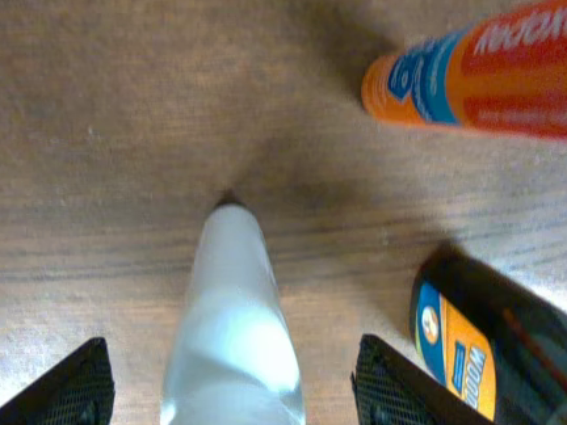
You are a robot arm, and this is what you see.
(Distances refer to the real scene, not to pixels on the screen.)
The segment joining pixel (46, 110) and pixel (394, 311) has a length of 7 inches.
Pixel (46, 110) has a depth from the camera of 6 inches.
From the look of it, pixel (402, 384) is 3 inches from the camera.
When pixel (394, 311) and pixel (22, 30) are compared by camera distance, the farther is pixel (394, 311).
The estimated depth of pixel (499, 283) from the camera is 6 inches.
